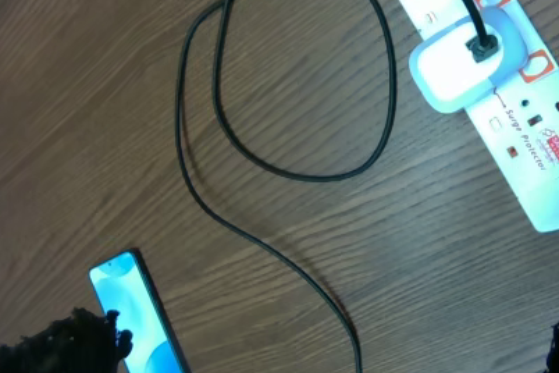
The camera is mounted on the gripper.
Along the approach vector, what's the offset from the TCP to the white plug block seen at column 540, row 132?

about 0.208 m

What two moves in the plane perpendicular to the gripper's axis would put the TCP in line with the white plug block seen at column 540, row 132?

0.132 m right and 0.028 m down

